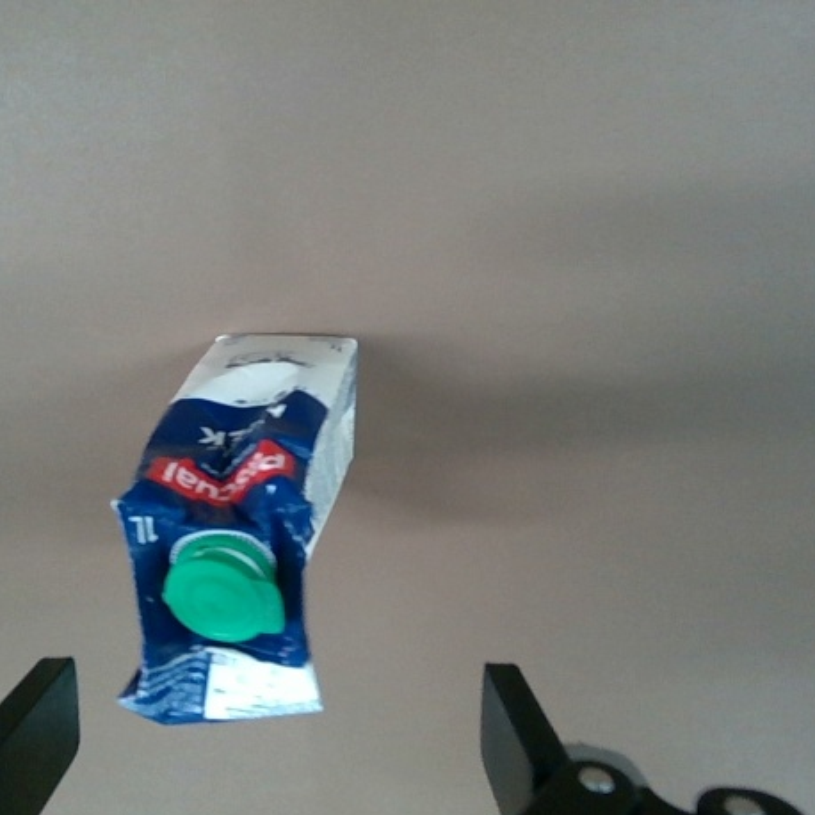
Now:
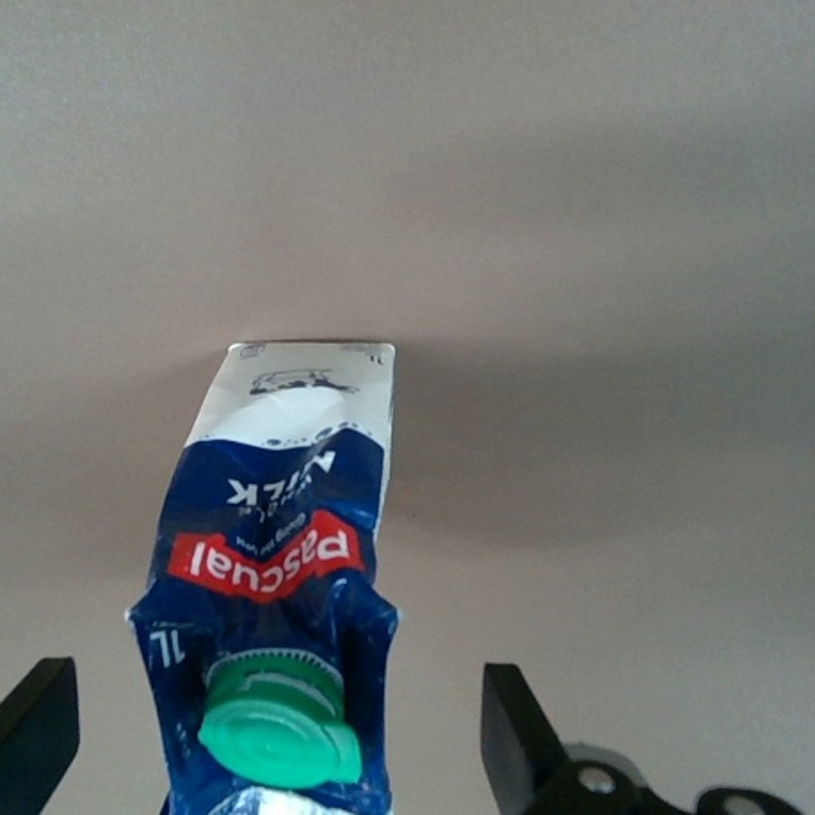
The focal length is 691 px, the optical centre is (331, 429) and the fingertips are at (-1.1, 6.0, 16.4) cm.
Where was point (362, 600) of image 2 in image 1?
[289, 498]
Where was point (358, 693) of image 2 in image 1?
[285, 569]
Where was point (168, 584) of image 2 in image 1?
[146, 484]
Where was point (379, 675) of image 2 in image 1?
[299, 551]
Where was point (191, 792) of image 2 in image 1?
[158, 645]
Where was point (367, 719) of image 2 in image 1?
[291, 589]
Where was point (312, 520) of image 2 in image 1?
[259, 446]
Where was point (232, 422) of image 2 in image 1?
[208, 387]
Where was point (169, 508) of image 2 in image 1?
[153, 443]
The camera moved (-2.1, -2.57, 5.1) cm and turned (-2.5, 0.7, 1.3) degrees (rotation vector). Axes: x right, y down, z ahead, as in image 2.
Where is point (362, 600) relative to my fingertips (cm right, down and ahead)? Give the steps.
In image 1: (289, 498)
Lens distortion: small
With the camera's turn undone = (289, 498) rotated by (2.5, -0.7, -1.3) degrees = (282, 469)
Shift in y = 469 - 600 = -131 px
Pixels from centre = 469 - 429 = 40 px
Depth = (focal length × move down - pixels from centre × move ahead) / shift = (691 × (-2.57) - 40 × 5.1) / (-131) = (-1775.87 - 204) / (-131) = -1979.87 / (-131) = 15.1 cm
Right of the camera = (x - centre x) × depth / focal length = (362 - 331) × 15.1 / 691 = 0.7 cm
Down from the camera = (y - centre y) × depth / focal length = (600 - 429) × 15.1 / 691 = 3.7 cm
From the fingertips = (right, down, depth) - fingertips = (0.7, 3.7, 15.1) - (-1.1, 6.0, 16.4) = (1.8, -2.3, -1.3) cm
Is that point where the fingertips would close? no
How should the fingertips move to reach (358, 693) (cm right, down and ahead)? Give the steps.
In image 1: (285, 569)
Lens distortion: small
With the camera's turn undone = (285, 569) rotated by (2.5, -0.7, -1.3) degrees = (280, 539)
Shift in y = 539 - 693 = -154 px
Pixels from centre = 539 - 429 = 110 px
Depth = (focal length × move down - pixels from centre × move ahead) / shift = (691 × (-2.57) - 110 × 5.1) / (-154) = (-1775.87 - 561) / (-154) = -2336.87 / (-154) = 15.2 cm
Right of the camera = (x - centre x) × depth / focal length = (358 - 331) × 15.2 / 691 = 0.6 cm
Down from the camera = (y - centre y) × depth / focal length = (693 - 429) × 15.2 / 691 = 5.8 cm
From the fingertips = (right, down, depth) - fingertips = (0.6, 5.8, 15.2) - (-1.1, 6.0, 16.4) = (1.7, -0.2, -1.2) cm
Is that point where the fingertips would close? yes
